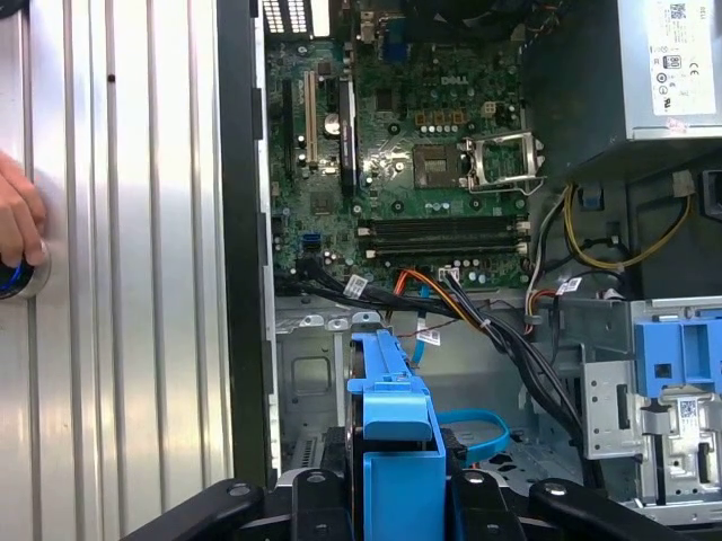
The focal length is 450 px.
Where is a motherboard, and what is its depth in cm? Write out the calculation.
Location: (375, 196)
Edge pixels: (397, 44), (397, 272)
Size in the image = 272 − 44 = 228 px
Physical size ≈ 21.5 cm
Distance from the camera = focal length × physical size / size in the image = 450 × 21.5 / 228 = 42.4 cm
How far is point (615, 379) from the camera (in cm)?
28.0
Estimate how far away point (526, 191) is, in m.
0.421
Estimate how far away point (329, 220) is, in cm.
41.9
